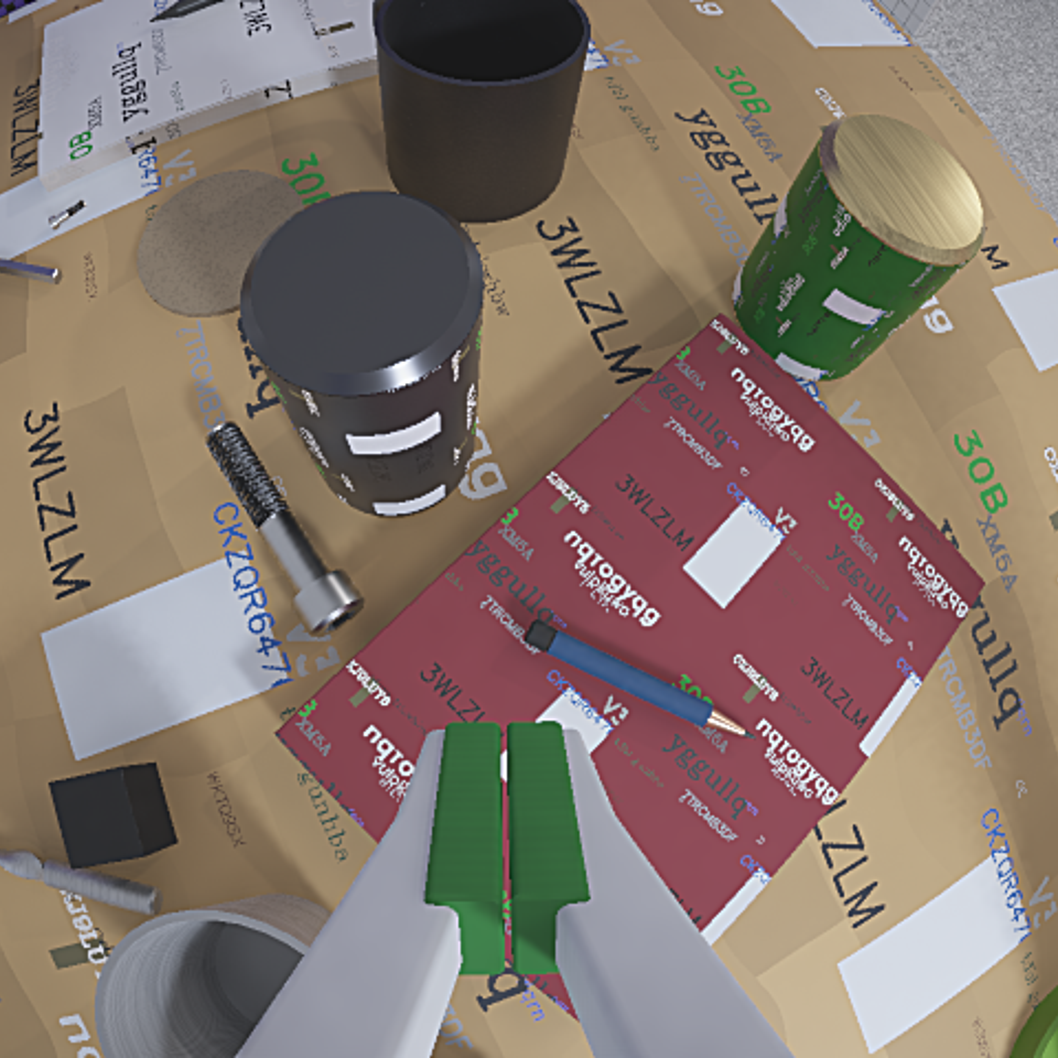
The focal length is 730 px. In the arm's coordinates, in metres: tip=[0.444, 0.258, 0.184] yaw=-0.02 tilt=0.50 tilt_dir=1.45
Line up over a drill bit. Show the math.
Drill bit: pixel (56, 873)
Going straight down, the gripper lands at: (479, 730)
Offset right in the image ~ -0.173 m
Offset up in the image ~ -0.068 m
Image right, in the arm's axes = (cos(yaw), sin(yaw)) = (cos(-0.02), sin(-0.02)) = (1.000, -0.020)
Image up, in the arm's axes = (-sin(yaw), cos(yaw)) = (0.020, 1.000)
Move = offset right * image right + offset up * image up = -0.173 * (1.000, -0.020) + (-0.068) * (0.020, 1.000) = (-0.174, -0.065) m
New position = tip + move = (0.444, 0.258) + (-0.174, -0.065) = (0.270, 0.193) m
Length of the move = sqrt((-0.174)**2 + (-0.065)**2) = 0.186 m
Lined up before the move (within 0.02 m)? 0.186 >= 0.02, so no
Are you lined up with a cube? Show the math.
Cube: pixel (113, 814)
Going straight down, the gripper lands at: (479, 730)
Offset right in the image ~ -0.132 m
Offset up in the image ~ -0.037 m
Image right, in the arm's axes = (cos(yaw), sin(yaw)) = (cos(-0.02), sin(-0.02)) = (1.000, -0.020)
Image up, in the arm's axes = (-sin(yaw), cos(yaw)) = (0.020, 1.000)
Move = offset right * image right + offset up * image up = -0.132 * (1.000, -0.020) + (-0.037) * (0.020, 1.000) = (-0.133, -0.034) m
New position = tip + move = (0.444, 0.258) + (-0.133, -0.034) = (0.311, 0.224) m
Length of the move = sqrt((-0.133)**2 + (-0.034)**2) = 0.137 m
Lined up (within 0.02 m)? 0.137 >= 0.02, so no
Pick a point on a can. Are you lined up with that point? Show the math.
Can: pixel (373, 344)
Going straight down, the gripper lands at: (479, 730)
Offset right in the image ~ -0.029 m
Offset up in the image ~ 0.093 m
Image right, in the arm's axes = (cos(yaw), sin(yaw)) = (cos(-0.02), sin(-0.02)) = (1.000, -0.020)
Image up, in the arm's axes = (-sin(yaw), cos(yaw)) = (0.020, 1.000)
Move = offset right * image right + offset up * image up = -0.029 * (1.000, -0.020) + 0.093 * (0.020, 1.000) = (-0.027, 0.094) m
New position = tip + move = (0.444, 0.258) + (-0.027, 0.094) = (0.417, 0.352) m
Length of the move = sqrt((-0.027)**2 + 0.094**2) = 0.098 m
Lined up (within 0.02 m)? 0.098 >= 0.02, so no
